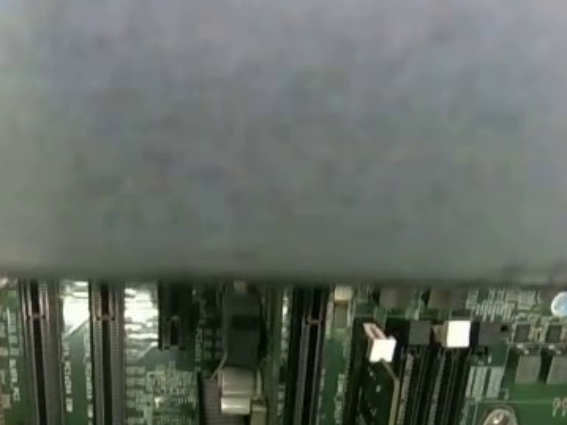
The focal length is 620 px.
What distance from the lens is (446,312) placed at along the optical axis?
20.0 cm

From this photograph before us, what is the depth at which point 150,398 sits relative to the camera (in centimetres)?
19.3

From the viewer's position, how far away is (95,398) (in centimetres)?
18.9

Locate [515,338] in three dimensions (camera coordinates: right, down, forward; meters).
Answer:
(0.072, 0.040, 0.203)

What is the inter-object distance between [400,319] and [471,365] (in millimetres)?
31

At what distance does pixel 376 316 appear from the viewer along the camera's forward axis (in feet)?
0.646

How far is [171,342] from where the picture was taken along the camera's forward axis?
0.187 metres

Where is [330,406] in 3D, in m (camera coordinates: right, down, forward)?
(0.015, 0.063, 0.201)

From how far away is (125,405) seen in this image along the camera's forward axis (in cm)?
19.2

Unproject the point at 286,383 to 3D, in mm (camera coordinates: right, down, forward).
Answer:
(1, 54, 196)

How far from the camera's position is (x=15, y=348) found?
181 mm

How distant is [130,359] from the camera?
7.42 inches

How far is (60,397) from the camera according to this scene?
0.187 meters
